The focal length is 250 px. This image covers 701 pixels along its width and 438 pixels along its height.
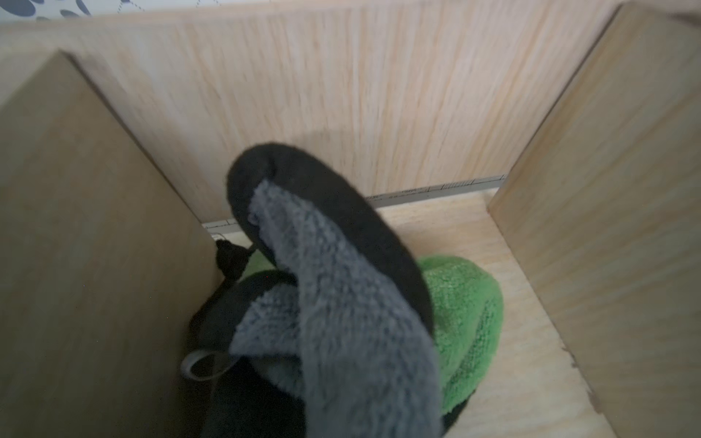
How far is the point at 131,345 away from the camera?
7.5 centimetres

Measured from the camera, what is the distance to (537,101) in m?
0.112

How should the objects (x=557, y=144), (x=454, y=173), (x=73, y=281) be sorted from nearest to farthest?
(x=73, y=281), (x=557, y=144), (x=454, y=173)

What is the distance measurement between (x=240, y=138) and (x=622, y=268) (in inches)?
6.34

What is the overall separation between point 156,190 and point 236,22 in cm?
6.7

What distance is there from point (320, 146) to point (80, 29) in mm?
78

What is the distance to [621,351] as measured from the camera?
0.336ft

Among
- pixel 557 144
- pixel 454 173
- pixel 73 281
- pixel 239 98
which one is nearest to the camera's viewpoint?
pixel 73 281

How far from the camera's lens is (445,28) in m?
0.084

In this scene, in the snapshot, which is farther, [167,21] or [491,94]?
[491,94]

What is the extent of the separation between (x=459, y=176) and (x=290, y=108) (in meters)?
0.102

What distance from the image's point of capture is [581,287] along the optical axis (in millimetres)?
115

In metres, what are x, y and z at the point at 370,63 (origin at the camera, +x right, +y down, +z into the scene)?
(0.008, -0.051, 0.089)

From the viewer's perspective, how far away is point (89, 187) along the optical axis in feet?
0.225

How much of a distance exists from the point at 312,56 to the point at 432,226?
0.402ft

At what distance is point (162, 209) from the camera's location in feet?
0.327

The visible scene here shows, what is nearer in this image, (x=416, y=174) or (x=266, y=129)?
(x=266, y=129)

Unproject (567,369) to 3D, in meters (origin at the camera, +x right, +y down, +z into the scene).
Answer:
(0.111, 0.073, 0.123)

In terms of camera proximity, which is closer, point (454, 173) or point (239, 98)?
point (239, 98)

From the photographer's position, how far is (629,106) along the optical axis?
87 millimetres

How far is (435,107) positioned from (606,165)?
0.230 feet

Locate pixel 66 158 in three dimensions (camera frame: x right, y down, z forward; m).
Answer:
(-0.073, -0.014, 0.063)

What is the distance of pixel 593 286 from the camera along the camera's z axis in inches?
4.31
